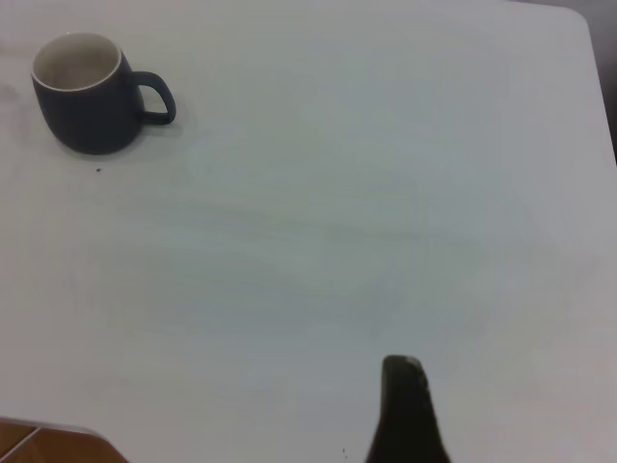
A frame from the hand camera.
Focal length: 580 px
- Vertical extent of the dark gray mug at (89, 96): 9.3 cm
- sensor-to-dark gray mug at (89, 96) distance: 51.6 cm
